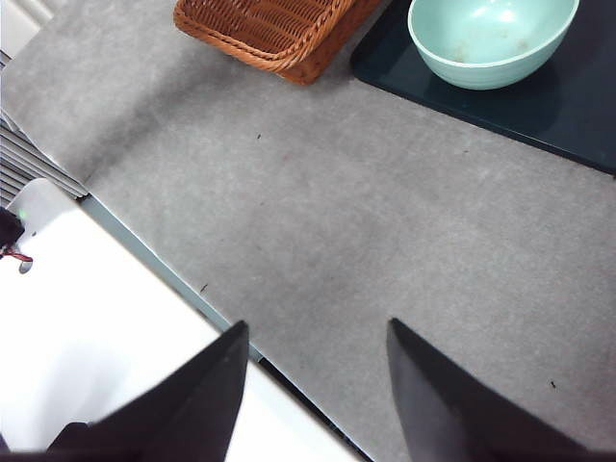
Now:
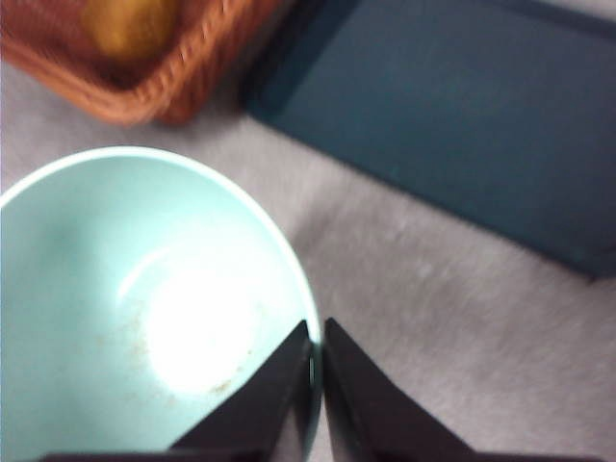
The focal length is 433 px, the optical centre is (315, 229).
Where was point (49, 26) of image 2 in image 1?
[220, 23]
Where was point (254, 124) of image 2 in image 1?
[360, 84]
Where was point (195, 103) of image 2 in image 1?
[320, 68]
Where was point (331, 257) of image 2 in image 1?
[412, 167]
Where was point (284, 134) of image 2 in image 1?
[382, 87]
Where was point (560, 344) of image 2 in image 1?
[586, 221]
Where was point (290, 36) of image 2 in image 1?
[390, 22]
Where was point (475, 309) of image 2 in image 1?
[521, 199]
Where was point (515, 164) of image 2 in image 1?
[559, 99]
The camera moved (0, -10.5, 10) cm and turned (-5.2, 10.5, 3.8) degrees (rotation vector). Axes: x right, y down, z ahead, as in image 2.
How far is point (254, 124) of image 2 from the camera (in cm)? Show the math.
Match in image 1: (360, 84)
Lens distortion: small
Corrected for the turn = (360, 84) rotated by (5.2, -10.5, -3.8) degrees = (269, 39)
Shift in y = 39 - 124 = -85 px
Pixels from centre = 39 - 229 = -190 px
Depth = (focal length * move down - pixels from centre * move ahead) / shift = (433 * (-10.5) - (-190) * 10) / (-85) = (-4546.5 - (-1900)) / (-85) = -2646.5 / (-85) = 31.1 cm
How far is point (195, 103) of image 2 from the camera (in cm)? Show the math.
Match in image 1: (320, 68)
Lens distortion: small
Corrected for the turn = (320, 68) rotated by (5.2, -10.5, -3.8) degrees = (226, 21)
Shift in y = 21 - 103 = -82 px
Pixels from centre = 21 - 229 = -208 px
Depth = (focal length * move down - pixels from centre * move ahead) / shift = (433 * (-10.5) - (-208) * 10) / (-82) = (-4546.5 - (-2080)) / (-82) = -2466.5 / (-82) = 30.1 cm
